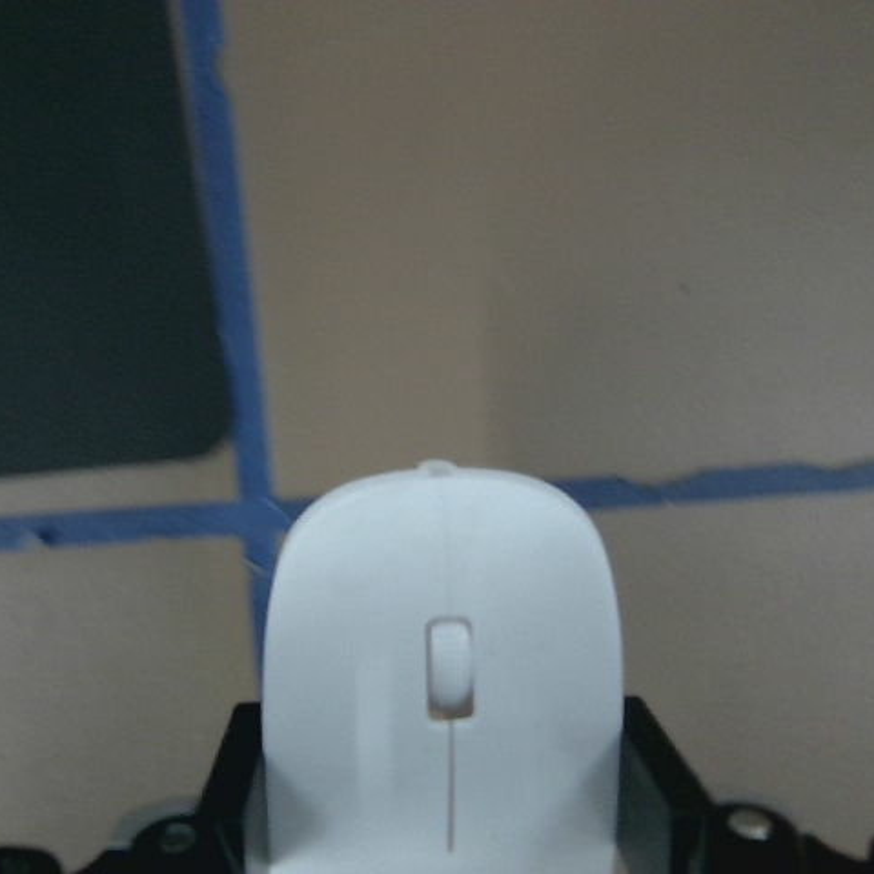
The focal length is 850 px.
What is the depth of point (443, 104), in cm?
21.4
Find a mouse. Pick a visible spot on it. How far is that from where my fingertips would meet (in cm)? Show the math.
Where the fingertips would meet: at (435, 741), depth ≈ 16.0 cm
Mouse: at (445, 687), depth ≈ 13.3 cm
Forward = object depth − fingertip depth = 13.3 − 16.0 = -2.7 cm
Right of the fingertips ≈ 0.0 cm
Down from the fingertips ≈ -1.8 cm
Distance = √(forward² + right² + down²) = √((-2.7)² + 0.0² + (-1.8)²) = 3.2 cm
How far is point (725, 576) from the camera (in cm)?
24.9
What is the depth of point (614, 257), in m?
0.226
